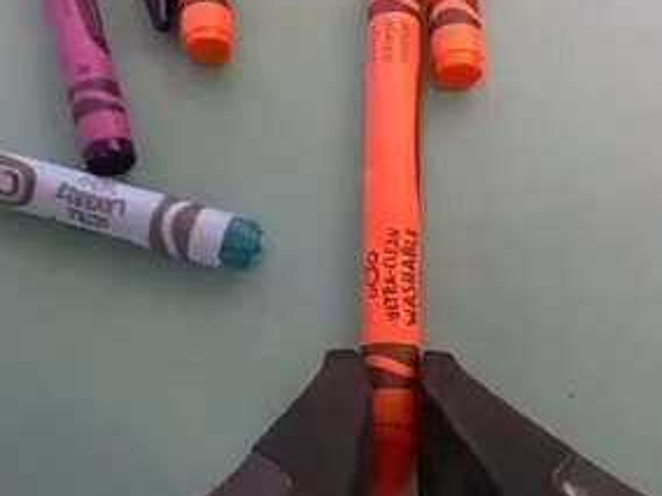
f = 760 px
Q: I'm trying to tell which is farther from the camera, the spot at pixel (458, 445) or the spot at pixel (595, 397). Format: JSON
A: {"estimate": "spot at pixel (595, 397)"}
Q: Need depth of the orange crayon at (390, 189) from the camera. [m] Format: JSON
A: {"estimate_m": 0.104}
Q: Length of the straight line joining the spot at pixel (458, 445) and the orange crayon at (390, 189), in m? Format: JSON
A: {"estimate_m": 0.038}
